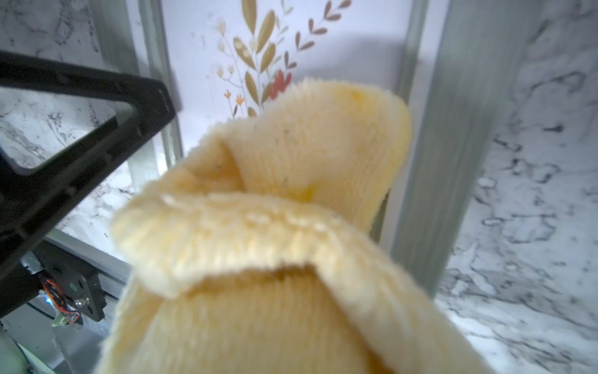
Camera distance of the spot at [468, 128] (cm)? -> ~7 centimetres
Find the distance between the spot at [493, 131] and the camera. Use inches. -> ~3 inches
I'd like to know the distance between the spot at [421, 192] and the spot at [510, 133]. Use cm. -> ~3 centimetres
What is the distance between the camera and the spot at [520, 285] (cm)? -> ~9 centimetres
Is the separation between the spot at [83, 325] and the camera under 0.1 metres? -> No
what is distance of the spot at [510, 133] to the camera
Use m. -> ~0.07 metres
